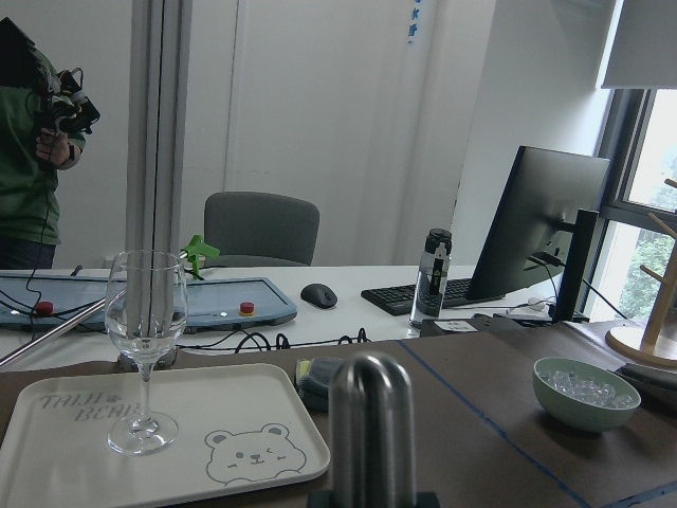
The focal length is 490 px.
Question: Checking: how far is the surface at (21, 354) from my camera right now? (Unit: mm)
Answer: 804 millimetres

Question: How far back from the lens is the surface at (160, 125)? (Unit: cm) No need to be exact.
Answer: 56 centimetres

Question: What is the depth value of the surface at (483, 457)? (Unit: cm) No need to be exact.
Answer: 57 centimetres

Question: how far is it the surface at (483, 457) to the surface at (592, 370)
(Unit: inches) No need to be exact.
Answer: 10 inches

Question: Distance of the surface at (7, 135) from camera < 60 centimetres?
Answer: No

